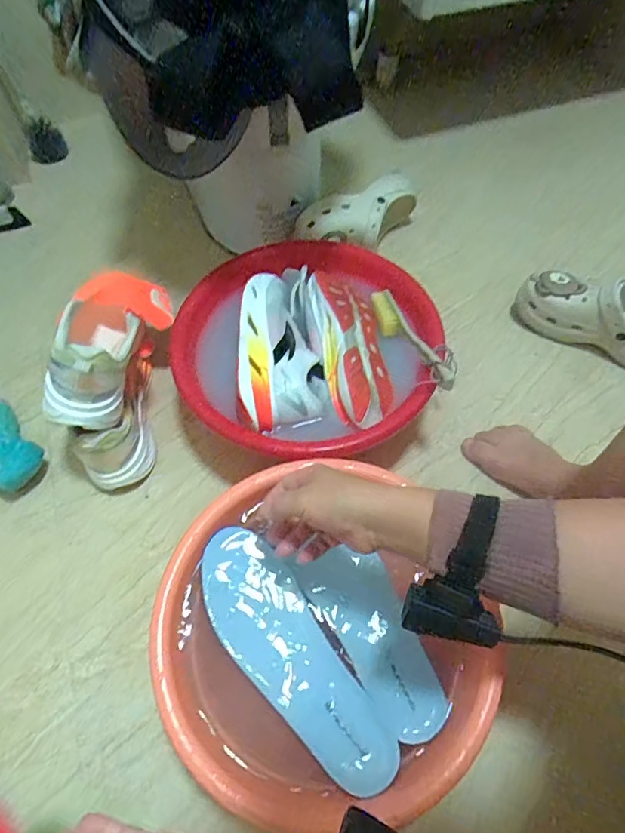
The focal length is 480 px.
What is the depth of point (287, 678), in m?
0.485
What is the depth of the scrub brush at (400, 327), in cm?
66.4
